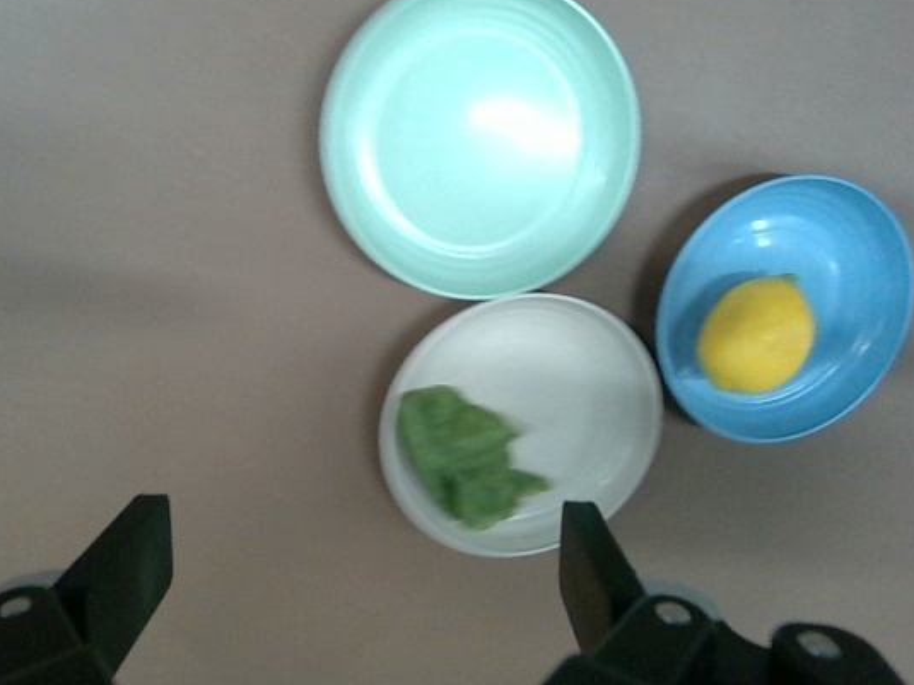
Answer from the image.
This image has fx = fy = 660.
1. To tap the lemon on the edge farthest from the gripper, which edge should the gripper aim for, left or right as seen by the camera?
Right
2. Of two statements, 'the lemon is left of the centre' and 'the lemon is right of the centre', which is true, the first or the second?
The second
